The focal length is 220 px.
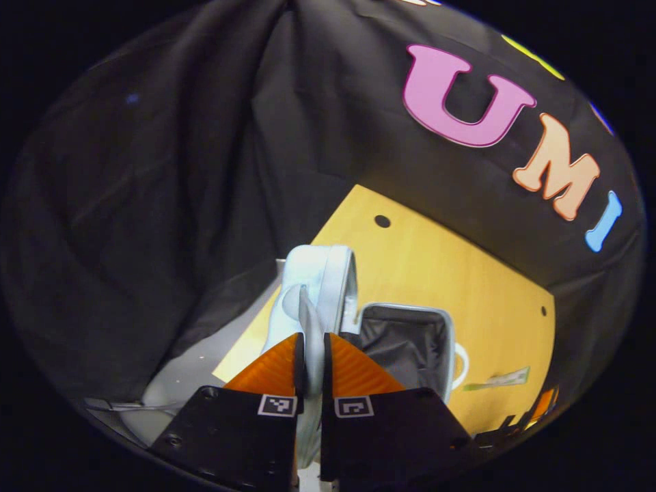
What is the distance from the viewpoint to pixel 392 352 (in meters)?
0.340

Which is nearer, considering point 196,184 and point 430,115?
point 430,115

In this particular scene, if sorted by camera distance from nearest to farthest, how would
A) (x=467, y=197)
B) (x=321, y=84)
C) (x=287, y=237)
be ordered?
(x=321, y=84) → (x=467, y=197) → (x=287, y=237)

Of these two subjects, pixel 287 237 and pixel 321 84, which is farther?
pixel 287 237

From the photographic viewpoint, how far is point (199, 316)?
0.847 m

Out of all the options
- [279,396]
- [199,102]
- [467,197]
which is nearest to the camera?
[279,396]

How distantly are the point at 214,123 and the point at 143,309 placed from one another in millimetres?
689

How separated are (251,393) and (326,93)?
0.701 meters

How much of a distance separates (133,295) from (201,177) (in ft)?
1.484

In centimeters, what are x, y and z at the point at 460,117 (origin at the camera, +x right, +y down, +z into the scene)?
(32.4, -35.1, 36.9)

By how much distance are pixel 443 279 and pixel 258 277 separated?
0.873m

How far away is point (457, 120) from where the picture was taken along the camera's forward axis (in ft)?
1.244

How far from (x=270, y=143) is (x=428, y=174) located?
0.537 meters

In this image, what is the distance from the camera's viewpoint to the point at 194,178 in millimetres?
509

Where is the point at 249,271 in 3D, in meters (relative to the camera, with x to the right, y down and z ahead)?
(-0.387, 0.143, 1.017)

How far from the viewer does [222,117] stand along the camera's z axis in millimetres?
462

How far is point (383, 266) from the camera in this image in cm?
54.7

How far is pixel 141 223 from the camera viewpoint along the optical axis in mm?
392

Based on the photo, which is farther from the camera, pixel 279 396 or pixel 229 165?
pixel 229 165

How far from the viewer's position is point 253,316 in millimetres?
1049

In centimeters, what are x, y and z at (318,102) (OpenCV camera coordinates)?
(-2.3, -48.5, 51.7)

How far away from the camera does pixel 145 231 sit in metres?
0.415

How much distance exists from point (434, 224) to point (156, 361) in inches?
52.71
